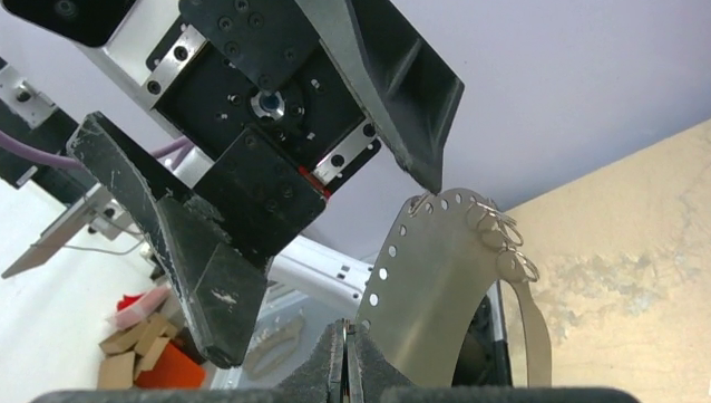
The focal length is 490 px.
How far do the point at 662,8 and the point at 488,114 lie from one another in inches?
9.01

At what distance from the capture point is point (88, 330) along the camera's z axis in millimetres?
2480

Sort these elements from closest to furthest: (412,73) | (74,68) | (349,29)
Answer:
1. (349,29)
2. (412,73)
3. (74,68)

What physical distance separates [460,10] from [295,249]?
0.353 meters

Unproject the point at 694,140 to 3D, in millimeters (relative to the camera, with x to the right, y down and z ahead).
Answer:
(417, -75, 596)

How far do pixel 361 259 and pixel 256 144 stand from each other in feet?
2.281

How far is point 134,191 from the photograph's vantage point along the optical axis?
0.192 m

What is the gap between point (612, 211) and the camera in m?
0.601

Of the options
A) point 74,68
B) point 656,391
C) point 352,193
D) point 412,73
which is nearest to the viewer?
point 412,73

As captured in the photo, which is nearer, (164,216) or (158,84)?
(164,216)

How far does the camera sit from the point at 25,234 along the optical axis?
8.078ft

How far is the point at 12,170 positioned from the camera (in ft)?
3.347

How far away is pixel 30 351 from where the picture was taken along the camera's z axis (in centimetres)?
223.7

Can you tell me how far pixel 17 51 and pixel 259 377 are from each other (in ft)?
2.401

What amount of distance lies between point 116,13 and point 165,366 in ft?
8.241

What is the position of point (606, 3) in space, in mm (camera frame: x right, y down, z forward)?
(294, -231, 576)

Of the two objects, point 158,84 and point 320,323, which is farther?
point 320,323

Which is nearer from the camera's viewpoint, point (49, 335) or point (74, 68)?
point (74, 68)

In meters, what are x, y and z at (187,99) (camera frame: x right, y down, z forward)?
(-0.073, -0.044, 0.213)

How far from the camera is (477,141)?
70.8cm

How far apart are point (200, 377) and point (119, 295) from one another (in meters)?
0.670

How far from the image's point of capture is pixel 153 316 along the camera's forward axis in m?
2.446

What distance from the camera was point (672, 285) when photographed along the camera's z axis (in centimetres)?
48.3
